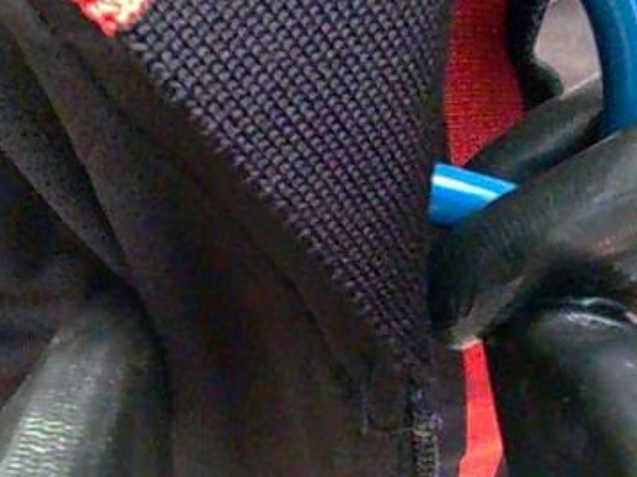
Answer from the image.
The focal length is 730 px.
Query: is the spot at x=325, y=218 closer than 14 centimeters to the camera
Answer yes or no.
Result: Yes.
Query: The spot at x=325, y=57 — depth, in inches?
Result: 2.5 inches.
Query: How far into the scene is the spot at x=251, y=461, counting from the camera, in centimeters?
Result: 9.5 centimeters.
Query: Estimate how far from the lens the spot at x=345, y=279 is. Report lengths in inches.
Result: 2.6 inches.
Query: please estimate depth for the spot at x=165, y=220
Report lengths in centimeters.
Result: 7.6 centimeters.
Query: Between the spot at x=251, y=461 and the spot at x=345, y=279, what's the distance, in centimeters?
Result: 4.0 centimeters.
